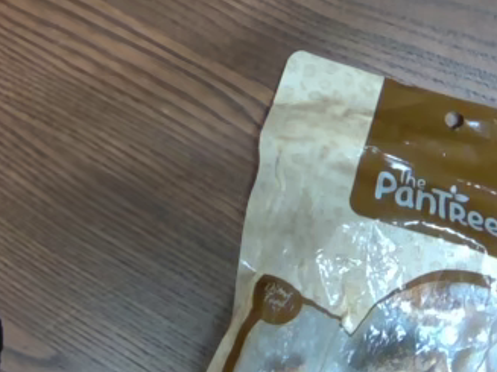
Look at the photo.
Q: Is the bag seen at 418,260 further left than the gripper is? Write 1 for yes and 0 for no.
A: 0
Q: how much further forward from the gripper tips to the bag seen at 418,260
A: 8.8 centimetres
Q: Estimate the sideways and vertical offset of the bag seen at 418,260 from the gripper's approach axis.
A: right by 6.7 centimetres, down by 5.2 centimetres
